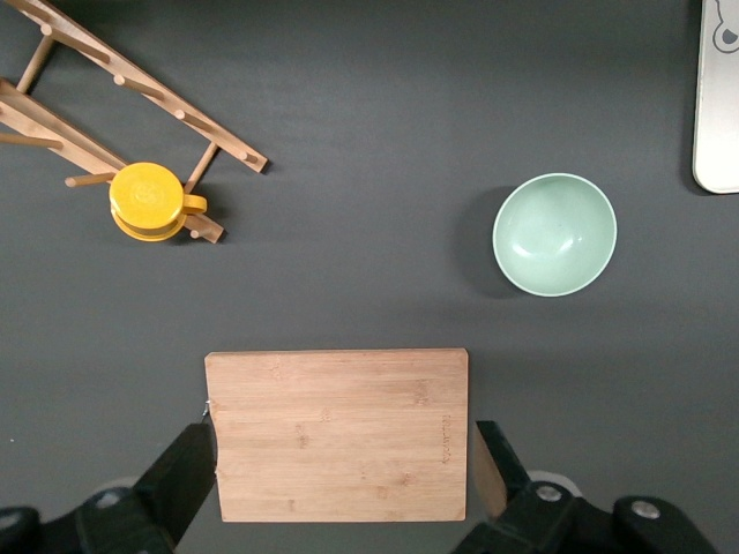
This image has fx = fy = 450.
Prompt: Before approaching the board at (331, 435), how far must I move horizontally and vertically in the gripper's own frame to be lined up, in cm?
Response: The gripper should go 4.3 cm to the left and 17.3 cm down.

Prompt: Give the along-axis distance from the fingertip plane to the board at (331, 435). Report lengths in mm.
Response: Looks like 400 mm.

